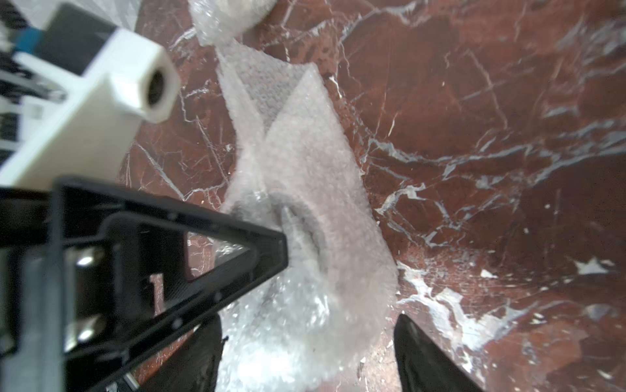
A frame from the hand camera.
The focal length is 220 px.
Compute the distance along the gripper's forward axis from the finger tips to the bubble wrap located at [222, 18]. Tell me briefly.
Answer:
23.1cm from the fingertips.
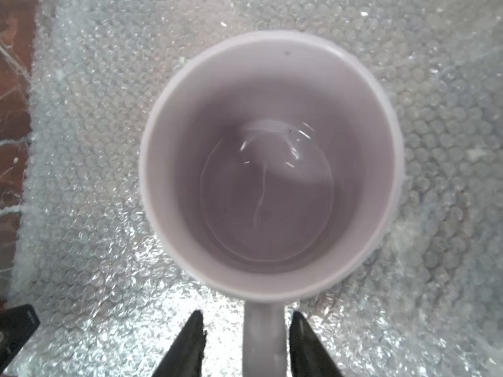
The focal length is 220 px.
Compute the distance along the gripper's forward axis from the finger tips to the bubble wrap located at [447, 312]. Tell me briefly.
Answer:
3.4cm from the fingertips.
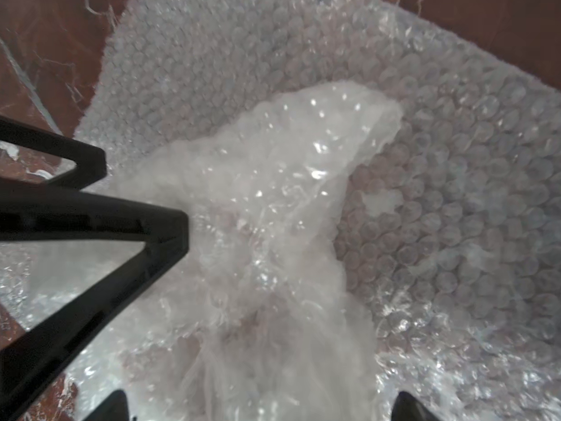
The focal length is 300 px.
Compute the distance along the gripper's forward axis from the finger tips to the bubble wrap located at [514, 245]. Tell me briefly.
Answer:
6.8cm from the fingertips.
